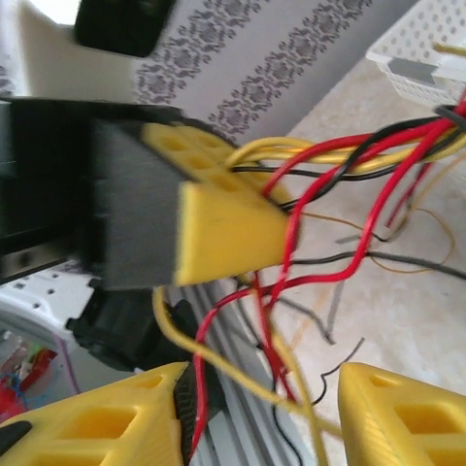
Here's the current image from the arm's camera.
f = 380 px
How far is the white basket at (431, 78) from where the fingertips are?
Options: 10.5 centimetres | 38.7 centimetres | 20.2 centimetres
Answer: 38.7 centimetres
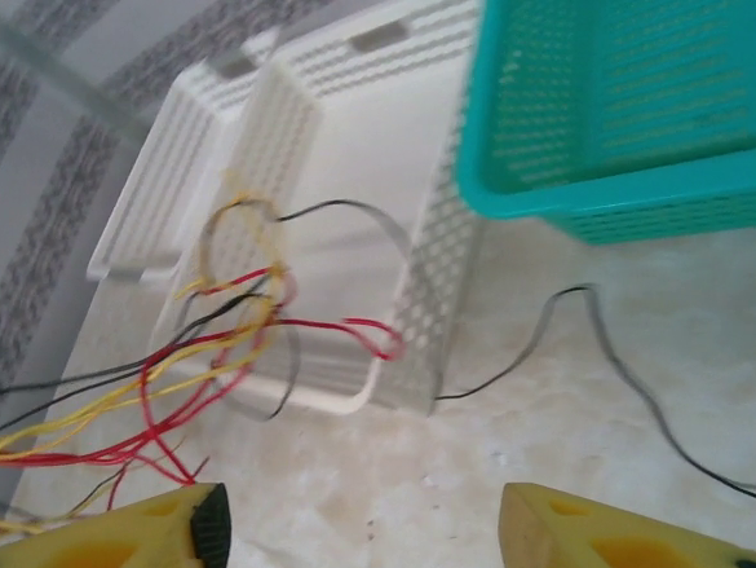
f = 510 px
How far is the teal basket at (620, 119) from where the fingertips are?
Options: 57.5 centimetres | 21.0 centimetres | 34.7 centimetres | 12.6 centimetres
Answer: 34.7 centimetres
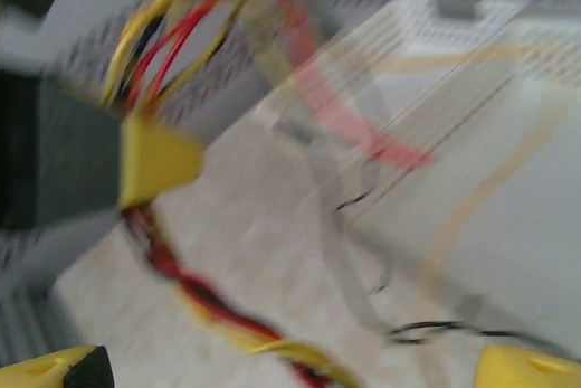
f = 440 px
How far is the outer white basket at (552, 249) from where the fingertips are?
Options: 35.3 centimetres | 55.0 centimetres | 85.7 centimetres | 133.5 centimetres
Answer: 35.3 centimetres
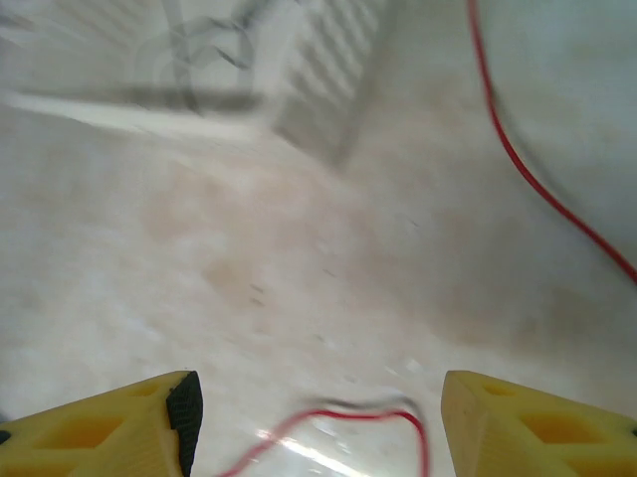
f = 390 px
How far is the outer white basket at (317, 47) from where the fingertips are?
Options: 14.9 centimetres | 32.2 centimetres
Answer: 14.9 centimetres
